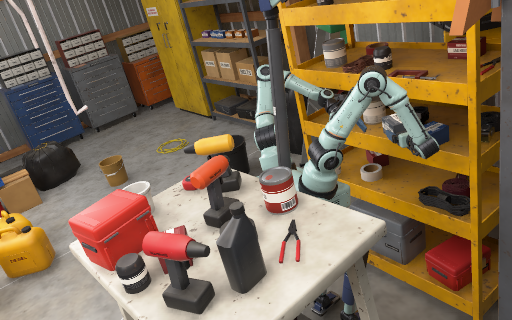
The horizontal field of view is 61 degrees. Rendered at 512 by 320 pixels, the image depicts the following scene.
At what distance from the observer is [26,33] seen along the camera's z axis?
18.608 ft

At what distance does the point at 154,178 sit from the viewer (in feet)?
13.849

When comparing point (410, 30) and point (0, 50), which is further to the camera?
point (0, 50)

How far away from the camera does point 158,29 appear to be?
5.329 metres

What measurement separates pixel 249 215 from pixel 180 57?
4.206 meters

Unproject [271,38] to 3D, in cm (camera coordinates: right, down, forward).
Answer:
(5.6, -43.5, 155.8)

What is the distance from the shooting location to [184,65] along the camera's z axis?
5.285 metres

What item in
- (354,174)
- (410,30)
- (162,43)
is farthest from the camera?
(162,43)

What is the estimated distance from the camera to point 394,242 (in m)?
2.200

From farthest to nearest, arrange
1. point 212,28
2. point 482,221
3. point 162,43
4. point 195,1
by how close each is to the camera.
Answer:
point 162,43, point 212,28, point 195,1, point 482,221

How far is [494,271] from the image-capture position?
2054 millimetres

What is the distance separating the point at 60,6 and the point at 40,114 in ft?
5.053

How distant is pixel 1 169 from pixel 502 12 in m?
5.928

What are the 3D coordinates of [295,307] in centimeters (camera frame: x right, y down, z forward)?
(9.5, 35.3, 104.1)

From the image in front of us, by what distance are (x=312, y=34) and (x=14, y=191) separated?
10.558 ft

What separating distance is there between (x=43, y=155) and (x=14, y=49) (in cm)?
201.3

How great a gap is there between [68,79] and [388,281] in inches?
199.66

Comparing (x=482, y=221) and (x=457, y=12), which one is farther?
(x=482, y=221)

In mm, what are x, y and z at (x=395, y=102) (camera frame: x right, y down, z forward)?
(460, -190, 1434)

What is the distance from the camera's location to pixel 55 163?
4.565m

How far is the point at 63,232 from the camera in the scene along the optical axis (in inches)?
144.32

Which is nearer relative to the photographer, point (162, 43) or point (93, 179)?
point (93, 179)

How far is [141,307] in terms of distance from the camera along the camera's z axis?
1.143 metres
